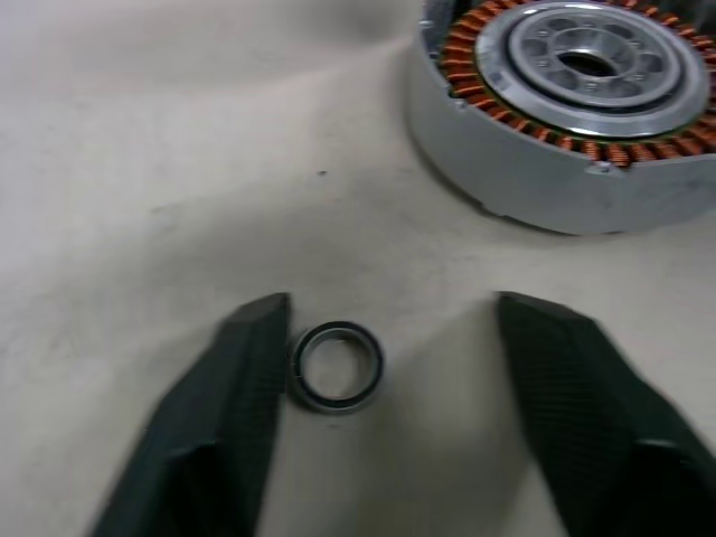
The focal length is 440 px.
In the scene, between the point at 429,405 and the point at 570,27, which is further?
the point at 570,27

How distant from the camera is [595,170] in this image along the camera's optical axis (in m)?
0.09

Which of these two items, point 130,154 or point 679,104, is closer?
point 679,104

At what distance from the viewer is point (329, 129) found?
0.448 feet

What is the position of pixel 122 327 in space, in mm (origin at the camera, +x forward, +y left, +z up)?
(104, 55, -14)

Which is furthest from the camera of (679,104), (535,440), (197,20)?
(197,20)

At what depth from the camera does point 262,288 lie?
0.11 m

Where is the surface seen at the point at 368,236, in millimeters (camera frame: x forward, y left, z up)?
(116, -3, 9)

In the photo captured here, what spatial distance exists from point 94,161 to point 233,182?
4.4 centimetres

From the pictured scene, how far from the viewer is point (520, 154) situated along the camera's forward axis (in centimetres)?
9.7

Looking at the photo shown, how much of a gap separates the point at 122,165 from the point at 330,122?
0.06m

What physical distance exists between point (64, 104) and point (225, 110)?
0.179 ft

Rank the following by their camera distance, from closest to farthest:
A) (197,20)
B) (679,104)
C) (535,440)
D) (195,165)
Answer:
(535,440) < (679,104) < (195,165) < (197,20)

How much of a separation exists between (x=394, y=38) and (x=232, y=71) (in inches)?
2.35

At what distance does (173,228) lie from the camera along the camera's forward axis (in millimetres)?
118

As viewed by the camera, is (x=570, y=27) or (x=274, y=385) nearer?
(x=274, y=385)

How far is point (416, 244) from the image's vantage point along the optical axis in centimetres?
11.5

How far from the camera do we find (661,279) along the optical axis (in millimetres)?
108

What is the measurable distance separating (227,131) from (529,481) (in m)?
0.12

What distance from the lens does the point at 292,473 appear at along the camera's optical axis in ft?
0.28

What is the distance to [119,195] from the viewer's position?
0.408 ft

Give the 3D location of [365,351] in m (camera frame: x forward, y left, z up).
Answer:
(0.100, -0.002, -0.019)

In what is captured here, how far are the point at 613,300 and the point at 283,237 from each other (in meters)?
0.08
